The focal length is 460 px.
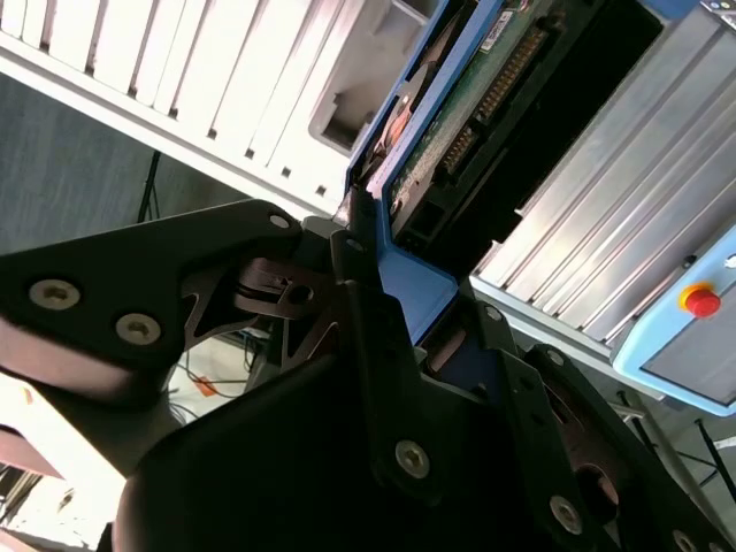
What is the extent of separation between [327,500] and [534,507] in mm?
32

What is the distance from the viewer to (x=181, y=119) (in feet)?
1.43

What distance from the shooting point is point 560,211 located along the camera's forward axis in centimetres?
48.0

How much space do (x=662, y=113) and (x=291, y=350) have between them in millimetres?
470

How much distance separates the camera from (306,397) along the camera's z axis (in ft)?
0.25

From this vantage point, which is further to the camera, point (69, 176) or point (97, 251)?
point (69, 176)

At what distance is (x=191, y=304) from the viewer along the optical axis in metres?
0.09

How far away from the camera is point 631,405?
161.1 centimetres

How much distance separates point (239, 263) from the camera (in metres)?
0.10

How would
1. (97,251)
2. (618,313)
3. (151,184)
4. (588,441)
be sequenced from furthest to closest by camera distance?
(151,184) > (618,313) > (588,441) > (97,251)

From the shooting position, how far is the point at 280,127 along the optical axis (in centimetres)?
44.0

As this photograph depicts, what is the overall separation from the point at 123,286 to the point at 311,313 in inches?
1.81

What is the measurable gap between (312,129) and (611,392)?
168.7cm

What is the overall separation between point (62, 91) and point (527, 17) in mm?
464

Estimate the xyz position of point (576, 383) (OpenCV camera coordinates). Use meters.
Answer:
(0.053, 0.028, 0.114)

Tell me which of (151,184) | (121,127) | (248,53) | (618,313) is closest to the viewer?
(248,53)

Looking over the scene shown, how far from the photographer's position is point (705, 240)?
49.5cm

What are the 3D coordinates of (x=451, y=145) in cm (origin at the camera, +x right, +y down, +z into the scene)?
(2.2, -3.4, 11.9)

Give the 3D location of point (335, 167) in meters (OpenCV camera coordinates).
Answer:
(-0.032, -0.107, 0.459)

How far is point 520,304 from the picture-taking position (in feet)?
1.77

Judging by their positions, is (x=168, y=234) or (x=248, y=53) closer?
(x=168, y=234)

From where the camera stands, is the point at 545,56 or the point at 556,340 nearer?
the point at 545,56

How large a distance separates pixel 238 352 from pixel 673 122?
128.9cm
